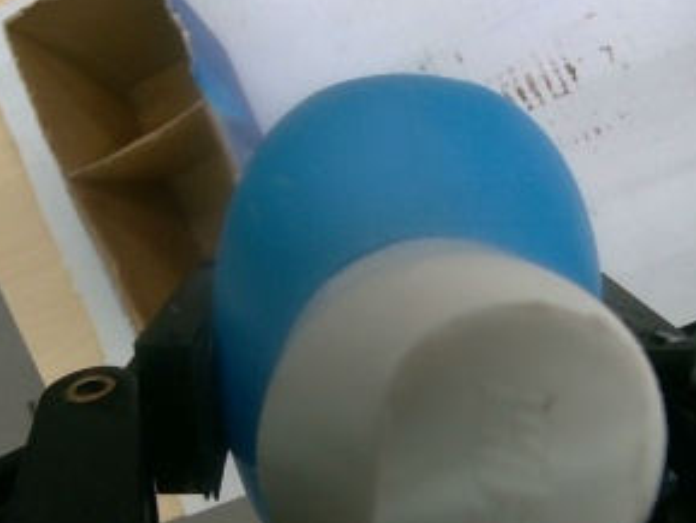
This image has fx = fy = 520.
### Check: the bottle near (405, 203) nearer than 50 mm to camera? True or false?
False.

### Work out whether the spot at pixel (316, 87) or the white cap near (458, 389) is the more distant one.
The spot at pixel (316, 87).

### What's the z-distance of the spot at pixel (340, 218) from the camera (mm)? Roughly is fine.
73 mm.

